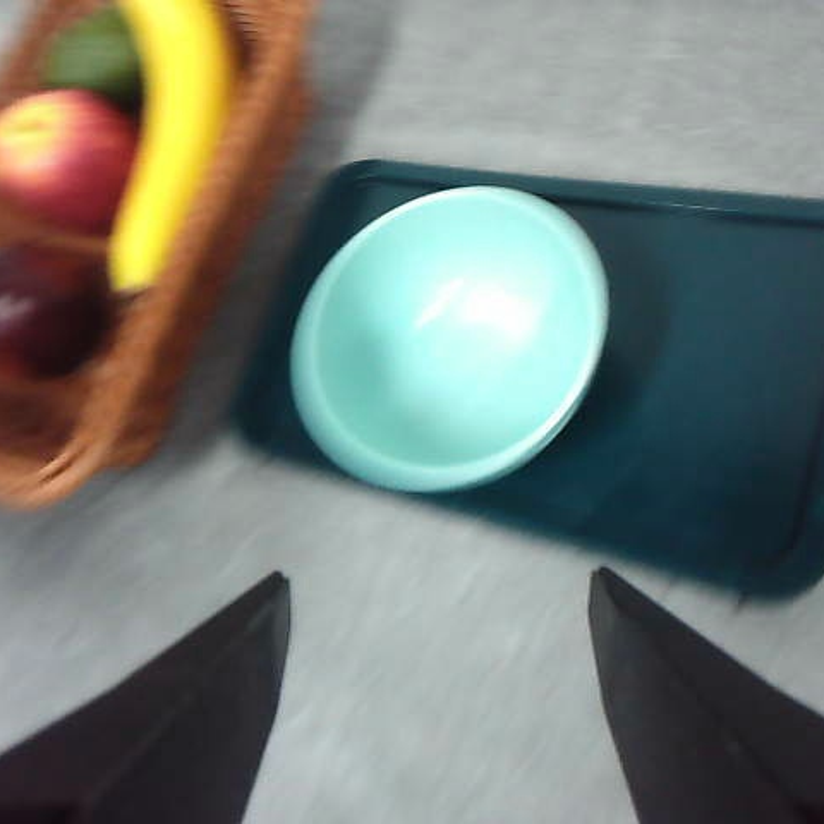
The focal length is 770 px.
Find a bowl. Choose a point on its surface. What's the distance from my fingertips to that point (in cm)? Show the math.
Where the fingertips would meet: at (442, 595), depth ≈ 12.3 cm
Bowl: at (450, 333), depth ≈ 35.1 cm
Forward = object depth - fingertip depth = 35.1 - 12.3 = 22.8 cm
Right of the fingertips ≈ 0.6 cm
Down from the fingertips ≈ -6.4 cm
Total distance = √(forward² + right² + down²) = √(22.8² + 0.6² + (-6.4)²) = 23.7 cm
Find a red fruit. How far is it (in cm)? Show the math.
Location: (59, 157)
Edge pixels: (31, 215), (81, 89)
Size in the image = √((81 - 31)² + (215 - 89)²) = 136 px
True size ≈ 7.0 cm
Distance = focal length · true size / size in the image = 770 · 7.0 / 136 = 39.6 cm
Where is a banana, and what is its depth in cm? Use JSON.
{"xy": [169, 136], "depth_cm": 38.1}
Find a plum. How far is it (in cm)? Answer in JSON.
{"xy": [30, 309], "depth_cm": 37.4}
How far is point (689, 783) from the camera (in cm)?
8.5
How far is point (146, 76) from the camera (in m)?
0.413
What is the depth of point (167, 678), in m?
0.088
